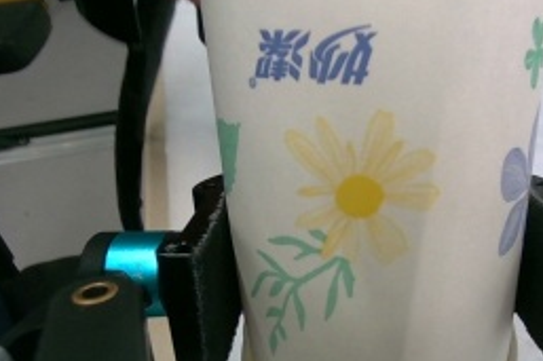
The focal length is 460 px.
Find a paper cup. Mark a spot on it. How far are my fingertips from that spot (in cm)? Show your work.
Where the fingertips would meet: pixel (371, 256), depth ≈ 11.2 cm
Paper cup: pixel (377, 70), depth ≈ 6.6 cm
Ahead = object depth − fingertip depth = 6.6 − 11.2 = -4.6 cm
Right of the fingertips ≈ -0.3 cm
Down from the fingertips ≈ -2.9 cm
Straight-line distance = √(ahead² + right² + down²) = √((-4.6)² + (-0.3)² + (-2.9)²) = 5.4 cm
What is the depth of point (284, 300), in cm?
8.2
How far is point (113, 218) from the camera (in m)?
1.139
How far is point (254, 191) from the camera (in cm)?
7.8
